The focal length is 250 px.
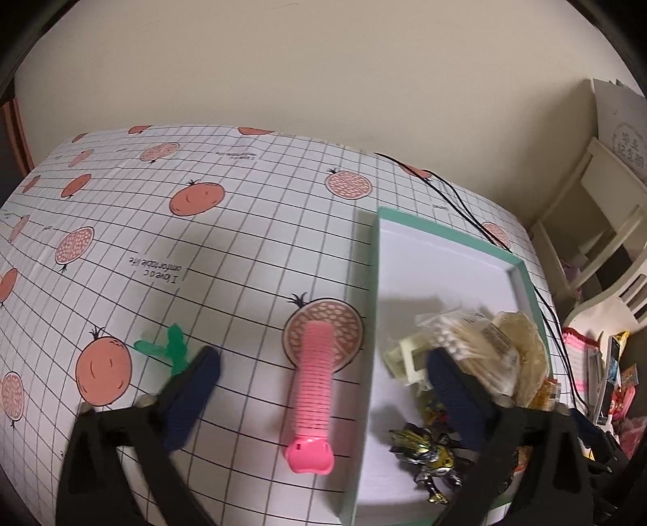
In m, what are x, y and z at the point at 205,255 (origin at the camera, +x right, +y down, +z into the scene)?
(-0.112, -0.022, 0.219)

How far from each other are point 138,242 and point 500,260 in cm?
44.7

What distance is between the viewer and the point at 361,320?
210 millimetres

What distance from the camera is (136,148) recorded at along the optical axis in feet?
1.03

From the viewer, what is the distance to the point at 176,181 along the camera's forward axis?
0.27 metres

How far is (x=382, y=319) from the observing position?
8.31 inches

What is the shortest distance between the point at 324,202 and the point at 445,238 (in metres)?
0.15

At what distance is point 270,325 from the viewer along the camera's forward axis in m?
0.19

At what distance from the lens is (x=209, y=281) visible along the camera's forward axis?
0.20 metres

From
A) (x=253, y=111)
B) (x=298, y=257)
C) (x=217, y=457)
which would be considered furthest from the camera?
(x=253, y=111)

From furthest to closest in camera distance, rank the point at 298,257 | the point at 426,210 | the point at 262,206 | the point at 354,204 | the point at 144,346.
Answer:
1. the point at 426,210
2. the point at 354,204
3. the point at 262,206
4. the point at 298,257
5. the point at 144,346

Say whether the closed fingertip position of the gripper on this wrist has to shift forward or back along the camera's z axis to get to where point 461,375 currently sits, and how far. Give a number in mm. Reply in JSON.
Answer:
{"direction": "back", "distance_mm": 51}

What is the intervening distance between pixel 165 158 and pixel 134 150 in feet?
0.34

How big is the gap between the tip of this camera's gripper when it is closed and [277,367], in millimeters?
64

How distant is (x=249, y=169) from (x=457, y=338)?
31.3cm

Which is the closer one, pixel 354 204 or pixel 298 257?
pixel 298 257

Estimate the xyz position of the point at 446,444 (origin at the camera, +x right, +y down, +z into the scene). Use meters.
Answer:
(0.091, 0.121, 0.135)

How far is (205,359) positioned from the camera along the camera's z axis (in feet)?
0.29

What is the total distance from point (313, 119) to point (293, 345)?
39.8cm

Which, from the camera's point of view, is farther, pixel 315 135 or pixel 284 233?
pixel 315 135

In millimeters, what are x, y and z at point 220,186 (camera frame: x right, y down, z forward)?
(-128, -116, 278)

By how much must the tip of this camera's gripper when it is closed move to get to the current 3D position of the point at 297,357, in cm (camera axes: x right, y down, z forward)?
(-1.9, 2.5, 5.1)

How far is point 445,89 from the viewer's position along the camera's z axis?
0.29 metres

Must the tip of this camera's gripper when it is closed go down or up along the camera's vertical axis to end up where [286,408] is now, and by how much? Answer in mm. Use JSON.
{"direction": "down", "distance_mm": 58}

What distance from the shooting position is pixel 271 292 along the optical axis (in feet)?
0.69

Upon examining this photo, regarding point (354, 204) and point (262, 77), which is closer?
point (354, 204)

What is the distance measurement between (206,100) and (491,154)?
0.57 meters
